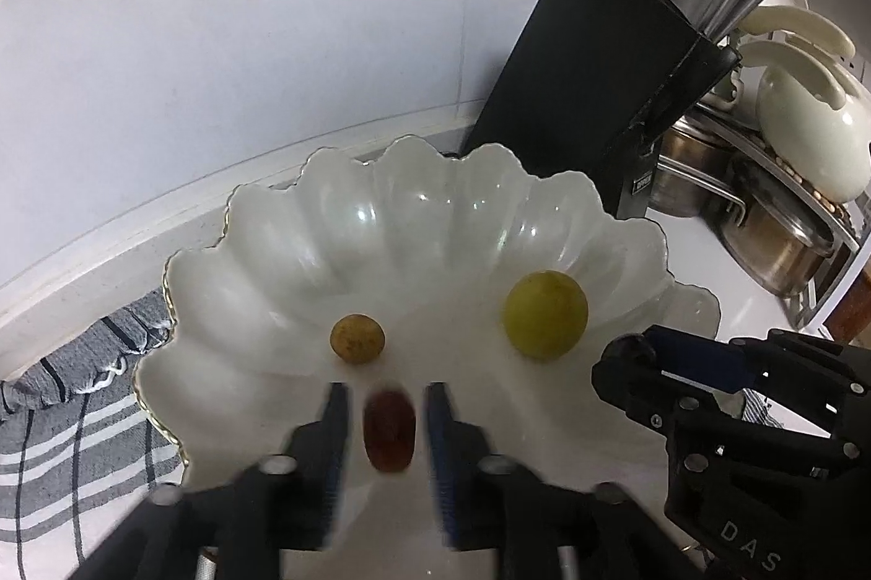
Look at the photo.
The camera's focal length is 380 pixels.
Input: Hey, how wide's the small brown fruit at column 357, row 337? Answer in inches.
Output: 1.1 in
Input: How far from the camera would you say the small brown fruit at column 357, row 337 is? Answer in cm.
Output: 19.5 cm
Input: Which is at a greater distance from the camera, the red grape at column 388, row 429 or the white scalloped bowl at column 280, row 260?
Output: The white scalloped bowl
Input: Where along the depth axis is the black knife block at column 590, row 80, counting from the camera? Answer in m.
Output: 0.197 m
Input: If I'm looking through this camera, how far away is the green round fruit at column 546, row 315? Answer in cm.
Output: 18.5 cm
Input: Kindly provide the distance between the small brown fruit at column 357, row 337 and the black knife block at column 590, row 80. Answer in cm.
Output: 22.2 cm
